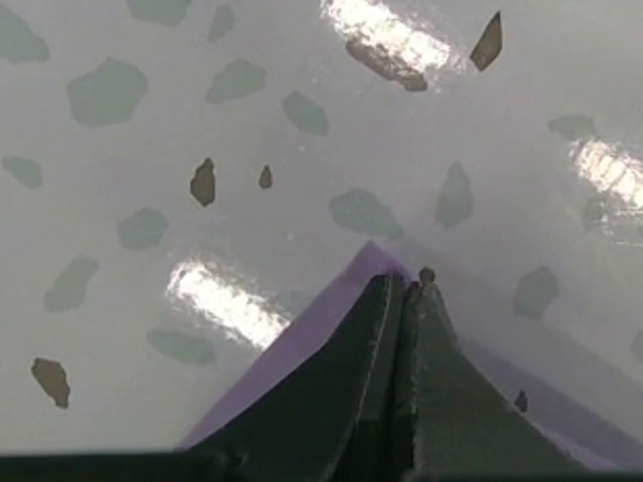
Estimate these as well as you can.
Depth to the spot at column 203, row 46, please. 0.183 m
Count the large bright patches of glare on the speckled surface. Three patches
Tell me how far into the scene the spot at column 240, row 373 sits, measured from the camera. 0.193 m
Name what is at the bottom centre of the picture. It is a pair of dark, tapering gripper fingers.
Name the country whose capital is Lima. Peru
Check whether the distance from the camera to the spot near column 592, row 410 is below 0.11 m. No
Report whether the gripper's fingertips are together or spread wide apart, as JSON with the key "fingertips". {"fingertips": "together"}
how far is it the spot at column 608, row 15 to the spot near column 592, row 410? 0.087 m
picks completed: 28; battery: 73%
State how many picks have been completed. 28 picks have been completed.
